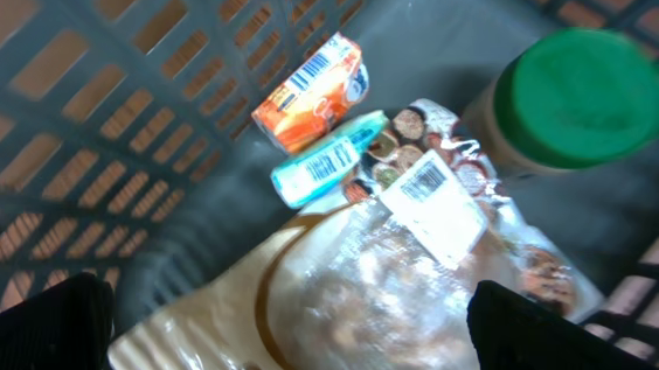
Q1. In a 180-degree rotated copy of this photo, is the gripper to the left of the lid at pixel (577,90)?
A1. no

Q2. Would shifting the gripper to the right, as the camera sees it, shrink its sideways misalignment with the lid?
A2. yes

